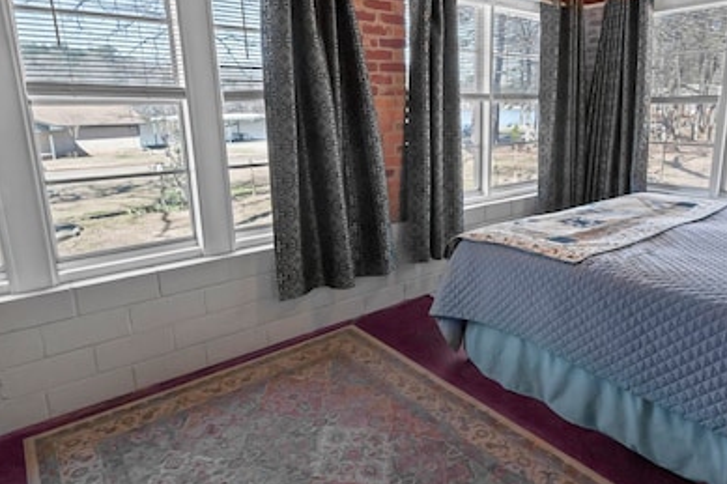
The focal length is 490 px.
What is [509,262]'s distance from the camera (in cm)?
192

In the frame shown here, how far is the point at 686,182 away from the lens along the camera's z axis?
3.17 m

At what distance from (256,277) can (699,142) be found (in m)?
3.04

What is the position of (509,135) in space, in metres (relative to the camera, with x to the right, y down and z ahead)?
(1.09, -0.79, 3.43)

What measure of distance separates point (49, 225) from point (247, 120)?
0.89 meters

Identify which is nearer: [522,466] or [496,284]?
[522,466]

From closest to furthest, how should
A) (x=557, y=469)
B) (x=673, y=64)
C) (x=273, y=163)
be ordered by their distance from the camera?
(x=557, y=469)
(x=273, y=163)
(x=673, y=64)

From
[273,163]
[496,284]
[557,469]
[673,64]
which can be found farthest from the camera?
[673,64]

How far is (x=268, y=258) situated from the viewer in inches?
100

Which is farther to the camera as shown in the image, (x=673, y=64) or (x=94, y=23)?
(x=673, y=64)

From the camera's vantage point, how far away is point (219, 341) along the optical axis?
251 cm

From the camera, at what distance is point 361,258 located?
9.10 feet

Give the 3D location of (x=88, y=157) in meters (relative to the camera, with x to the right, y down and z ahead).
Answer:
(-1.09, -0.36, 2.19)

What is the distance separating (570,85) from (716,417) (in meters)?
2.72

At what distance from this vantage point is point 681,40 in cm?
299

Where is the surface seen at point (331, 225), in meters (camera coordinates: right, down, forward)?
(-0.14, -0.09, 2.55)

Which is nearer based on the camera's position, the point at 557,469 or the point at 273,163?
the point at 557,469

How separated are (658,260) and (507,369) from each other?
77 cm

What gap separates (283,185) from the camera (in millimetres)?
2373

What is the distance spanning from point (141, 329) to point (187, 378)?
307 millimetres

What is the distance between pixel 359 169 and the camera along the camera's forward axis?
266 cm

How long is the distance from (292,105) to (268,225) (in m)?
0.65

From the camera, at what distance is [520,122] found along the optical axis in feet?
11.3
